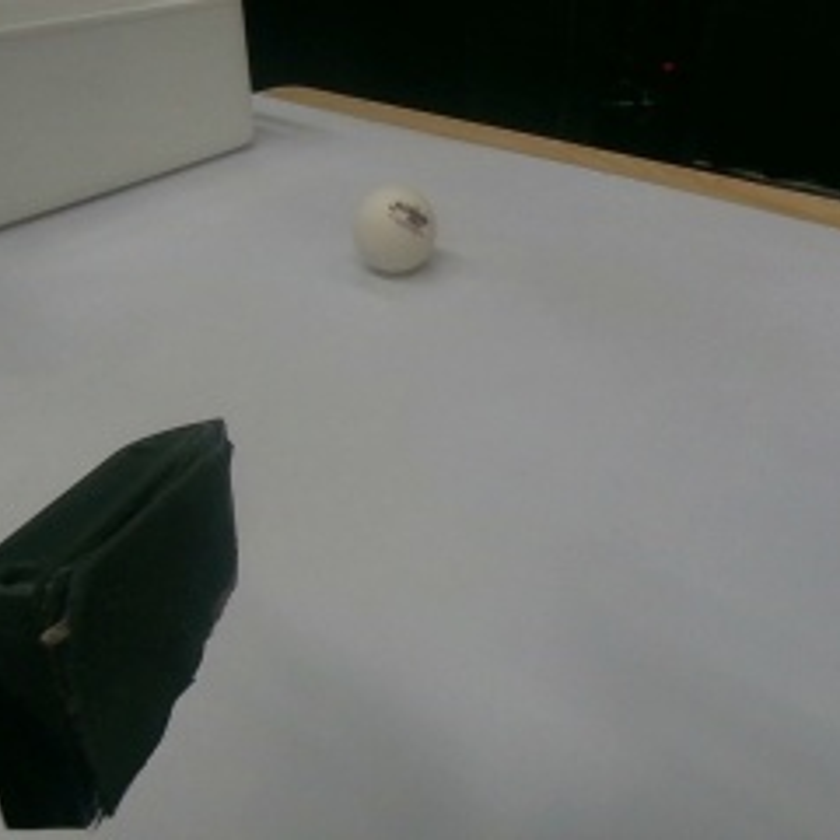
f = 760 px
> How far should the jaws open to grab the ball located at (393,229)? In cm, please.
3.7
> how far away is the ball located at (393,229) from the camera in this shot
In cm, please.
34.5
